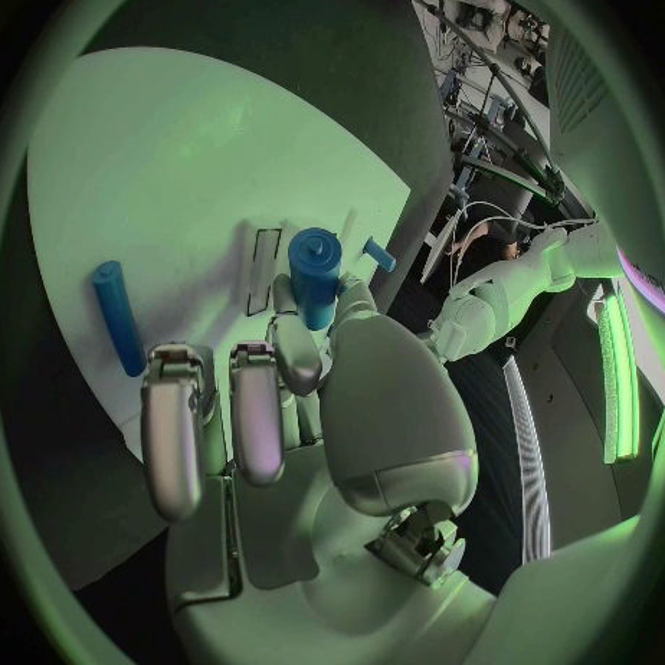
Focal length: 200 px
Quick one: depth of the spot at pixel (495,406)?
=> 1.68m, roughly.
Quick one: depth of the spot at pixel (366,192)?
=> 0.19m, roughly.
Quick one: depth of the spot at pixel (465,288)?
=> 0.32m, roughly.
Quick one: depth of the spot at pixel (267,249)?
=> 0.12m, roughly.
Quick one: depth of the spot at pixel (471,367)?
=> 1.89m, roughly.
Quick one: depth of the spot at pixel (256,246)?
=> 0.11m, roughly.
